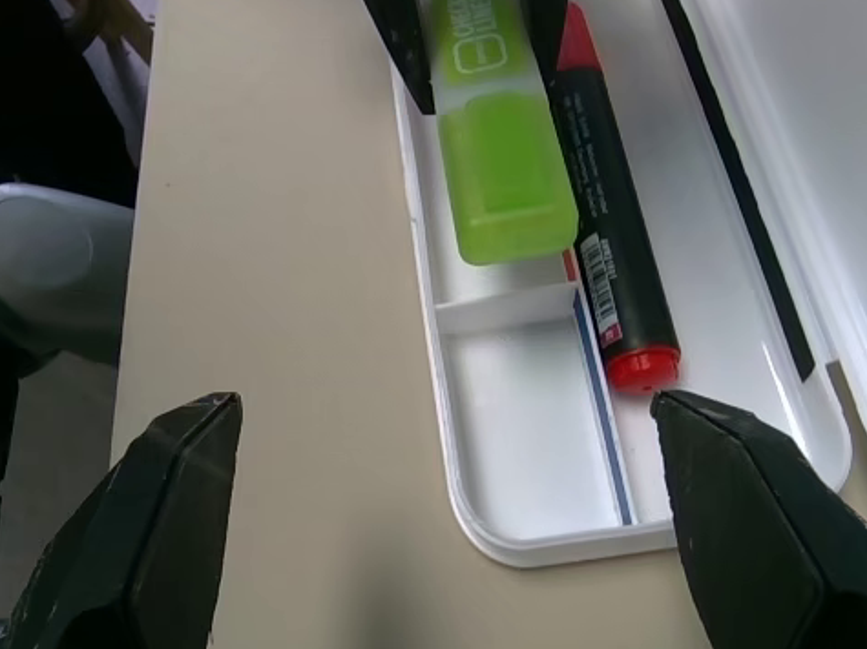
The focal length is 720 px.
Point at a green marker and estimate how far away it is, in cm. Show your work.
Position in the image: (515, 212)
Edge pixels: (437, 106), (543, 87)
Span in pixels = sqrt((543 - 437)^2 + (106 - 87)^2) = 108 px
True span: about 2.4 cm
Distance from the camera = focal length * true span / span in pixels = 720 * 2.4 / 108 = 16.0 cm
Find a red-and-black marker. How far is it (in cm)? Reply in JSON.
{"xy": [616, 259], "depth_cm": 17.3}
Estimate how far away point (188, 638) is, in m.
0.09
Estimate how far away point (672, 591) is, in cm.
15.8
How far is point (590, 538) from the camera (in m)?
0.15
